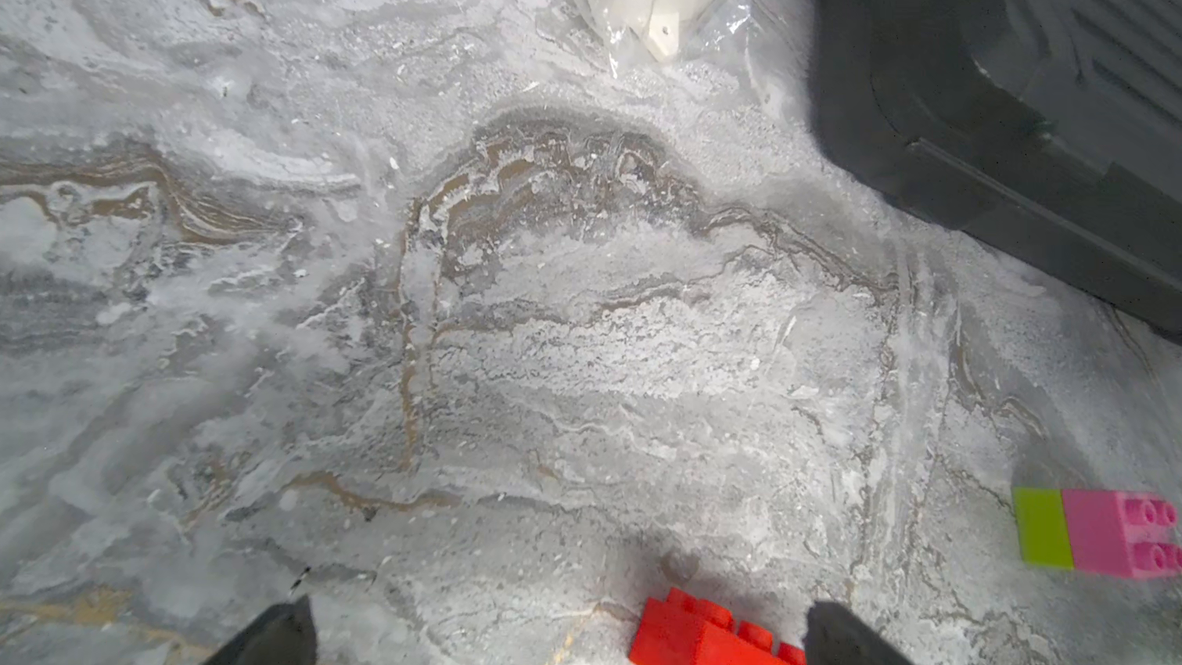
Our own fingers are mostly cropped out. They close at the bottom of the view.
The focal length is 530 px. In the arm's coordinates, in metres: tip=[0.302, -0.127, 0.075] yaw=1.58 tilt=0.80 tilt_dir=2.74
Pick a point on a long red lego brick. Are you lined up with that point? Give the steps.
Long red lego brick: at (713, 662)
Going straight down, the gripper lands at: (474, 577)
Offset right in the picture ≈ 0.060 m
Offset up in the picture ≈ -0.020 m
Picture right, in the arm's axes = (cos(yaw), sin(yaw)) = (cos(1.58), sin(1.58)) = (-0.009, 1.000)
Picture up, in the arm's axes = (-sin(yaw), cos(yaw)) = (-1.000, -0.009)
Move = offset right · picture right + offset up · picture up = 0.060 · (-0.009, 1.000) + (-0.020) · (-1.000, -0.009) = (0.019, 0.060) m
New position = tip + move = (0.302, -0.127) + (0.019, 0.060) = (0.321, -0.067) m
Length of the move = √(0.019² + 0.060²) = 0.063 m
Lined up (within 0.02 m)? 0.063 ≥ 0.02, so no
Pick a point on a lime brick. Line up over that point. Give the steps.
Lime brick: at (1036, 502)
Going straight down, the gripper lands at: (474, 577)
Offset right in the picture ≈ 0.254 m
Offset up in the picture ≈ 0.017 m
Picture right, in the arm's axes = (cos(yaw), sin(yaw)) = (cos(1.58), sin(1.58)) = (-0.009, 1.000)
Picture up, in the arm's axes = (-sin(yaw), cos(yaw)) = (-1.000, -0.009)
Move = offset right · picture right + offset up · picture up = 0.254 · (-0.009, 1.000) + 0.017 · (-1.000, -0.009) = (-0.019, 0.254) m
New position = tip + move = (0.302, -0.127) + (-0.019, 0.254) = (0.283, 0.127) m
Length of the move = √((-0.019)² + 0.254²) = 0.255 m
Lined up before the move (within 0.02 m)? 0.255 ≥ 0.02, so no
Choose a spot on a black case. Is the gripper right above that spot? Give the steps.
Black case: at (1036, 95)
Going straight down, the gripper lands at: (474, 577)
Offset right in the picture ≈ 0.178 m
Offset up in the picture ≈ 0.150 m
Picture right, in the arm's axes = (cos(yaw), sin(yaw)) = (cos(1.58), sin(1.58)) = (-0.009, 1.000)
Picture up, in the arm's axes = (-sin(yaw), cos(yaw)) = (-1.000, -0.009)
Move = offset right · picture right + offset up · picture up = 0.178 · (-0.009, 1.000) + 0.150 · (-1.000, -0.009) = (-0.152, 0.177) m
New position = tip + move = (0.302, -0.127) + (-0.152, 0.177) = (0.150, 0.050) m
Length of the move = √((-0.152)² + 0.177²) = 0.233 m
Lined up (within 0.02 m)? 0.233 ≥ 0.02, so no
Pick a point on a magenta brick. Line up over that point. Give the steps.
Magenta brick: at (1120, 525)
Going straight down, the gripper lands at: (474, 577)
Offset right in the picture ≈ 0.250 m
Offset up in the picture ≈ 0.010 m
Picture right, in the arm's axes = (cos(yaw), sin(yaw)) = (cos(1.58), sin(1.58)) = (-0.009, 1.000)
Picture up, in the arm's axes = (-sin(yaw), cos(yaw)) = (-1.000, -0.009)
Move = offset right · picture right + offset up · picture up = 0.250 · (-0.009, 1.000) + 0.010 · (-1.000, -0.009) = (-0.012, 0.250) m
New position = tip + move = (0.302, -0.127) + (-0.012, 0.250) = (0.290, 0.123) m
Length of the move = √((-0.012)² + 0.250²) = 0.250 m
Lined up before the move (within 0.02 m)? 0.250 ≥ 0.02, so no
